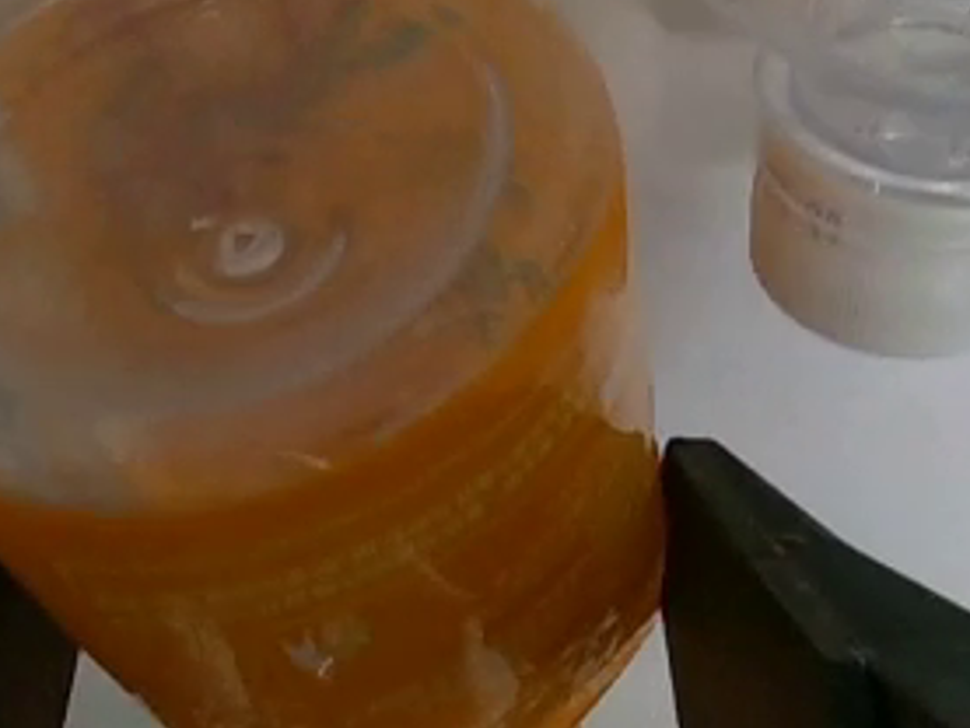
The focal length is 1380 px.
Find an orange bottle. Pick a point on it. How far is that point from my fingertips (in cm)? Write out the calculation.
Where the fingertips would meet: at (374, 454), depth ≈ 14.9 cm
Orange bottle: at (246, 313), depth ≈ 10.3 cm
Ahead = object depth - fingertip depth = 10.3 - 14.9 = -4.6 cm
Right of the fingertips ≈ -0.8 cm
Down from the fingertips ≈ -1.6 cm
Distance = √(ahead² + right² + down²) = √((-4.6)² + (-0.8)² + (-1.6)²) = 4.9 cm
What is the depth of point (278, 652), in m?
0.106
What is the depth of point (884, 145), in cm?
12.2
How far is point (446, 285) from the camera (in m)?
0.102
